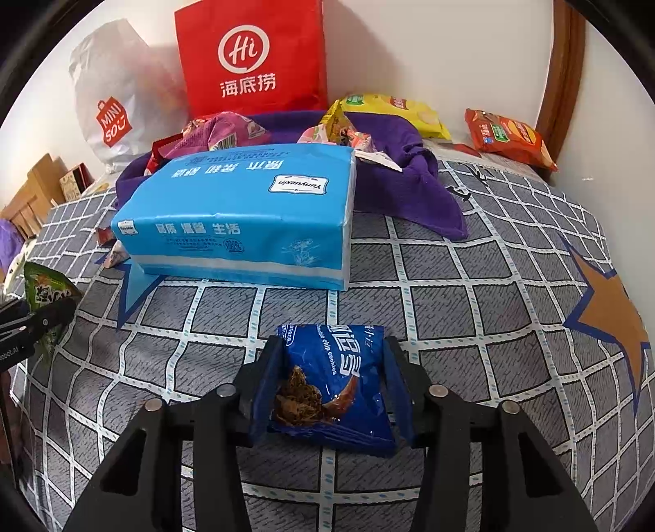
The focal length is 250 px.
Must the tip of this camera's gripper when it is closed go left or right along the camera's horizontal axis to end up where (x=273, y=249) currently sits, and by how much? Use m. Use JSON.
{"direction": "left", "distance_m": 0.030}

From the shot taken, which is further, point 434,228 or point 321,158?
point 434,228

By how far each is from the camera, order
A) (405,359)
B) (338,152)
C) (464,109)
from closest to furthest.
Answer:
(405,359), (338,152), (464,109)

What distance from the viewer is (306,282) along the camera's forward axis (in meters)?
0.140

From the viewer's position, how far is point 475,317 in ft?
0.428

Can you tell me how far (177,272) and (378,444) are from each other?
0.157 meters

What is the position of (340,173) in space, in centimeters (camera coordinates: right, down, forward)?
(0.4, -5.4, 12.2)

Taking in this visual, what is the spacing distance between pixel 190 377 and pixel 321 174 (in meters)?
0.126

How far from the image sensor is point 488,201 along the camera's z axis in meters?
0.208

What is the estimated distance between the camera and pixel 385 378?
0.343 feet

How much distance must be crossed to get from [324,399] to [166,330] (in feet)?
0.341

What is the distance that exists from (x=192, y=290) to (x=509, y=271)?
0.711 ft

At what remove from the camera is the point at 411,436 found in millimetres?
62

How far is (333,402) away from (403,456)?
0.040m

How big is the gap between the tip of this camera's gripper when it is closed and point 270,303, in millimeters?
44

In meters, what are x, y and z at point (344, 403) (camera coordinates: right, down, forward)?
(0.005, 0.051, 0.094)

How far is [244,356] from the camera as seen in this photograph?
0.393ft

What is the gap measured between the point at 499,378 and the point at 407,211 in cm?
13.4

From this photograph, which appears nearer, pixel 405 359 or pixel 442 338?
pixel 405 359

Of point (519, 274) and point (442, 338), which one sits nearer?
point (442, 338)

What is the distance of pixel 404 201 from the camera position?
17.9 cm

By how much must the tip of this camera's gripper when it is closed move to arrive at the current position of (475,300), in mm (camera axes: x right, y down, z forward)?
(87, -23, 8)

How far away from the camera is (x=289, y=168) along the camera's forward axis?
0.124 m

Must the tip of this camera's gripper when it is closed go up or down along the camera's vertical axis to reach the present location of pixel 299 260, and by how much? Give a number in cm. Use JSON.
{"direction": "up", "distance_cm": 4.5}

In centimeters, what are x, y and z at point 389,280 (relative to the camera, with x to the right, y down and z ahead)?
(3.4, 0.1, 14.9)

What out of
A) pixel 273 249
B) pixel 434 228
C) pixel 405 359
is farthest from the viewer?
pixel 434 228

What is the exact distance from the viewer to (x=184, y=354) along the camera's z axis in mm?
118
